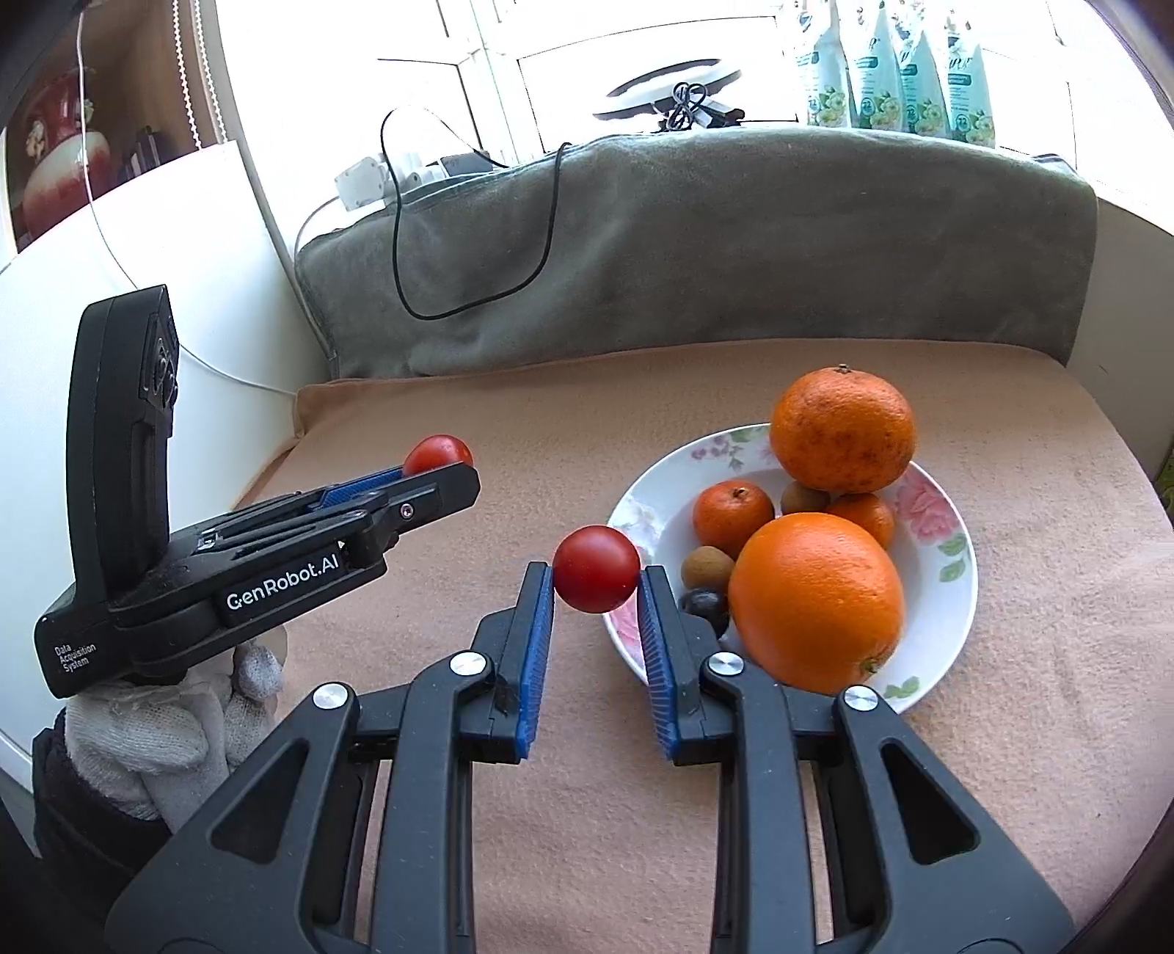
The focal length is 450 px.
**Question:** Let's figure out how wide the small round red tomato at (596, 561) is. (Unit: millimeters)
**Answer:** 23mm

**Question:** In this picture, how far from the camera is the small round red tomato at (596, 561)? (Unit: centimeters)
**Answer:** 11.6cm

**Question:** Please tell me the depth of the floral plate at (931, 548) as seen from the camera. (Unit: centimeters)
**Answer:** 16.6cm

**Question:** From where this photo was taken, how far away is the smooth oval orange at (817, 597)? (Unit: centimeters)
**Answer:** 12.7cm

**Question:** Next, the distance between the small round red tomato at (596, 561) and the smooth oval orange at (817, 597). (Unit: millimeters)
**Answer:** 74mm

